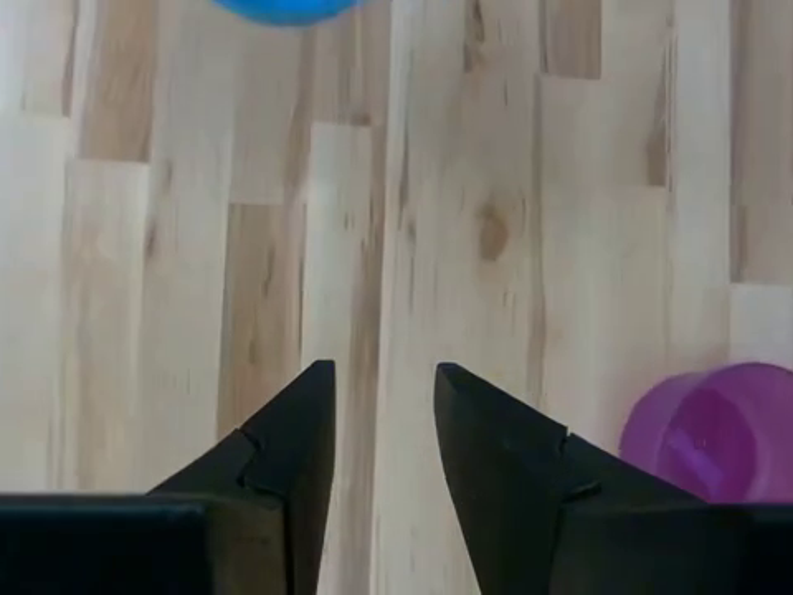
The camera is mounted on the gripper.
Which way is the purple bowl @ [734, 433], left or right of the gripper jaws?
Right.
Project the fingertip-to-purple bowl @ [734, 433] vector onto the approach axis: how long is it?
18.4 centimetres.
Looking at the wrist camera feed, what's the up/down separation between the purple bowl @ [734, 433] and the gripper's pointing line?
13.2 centimetres down.
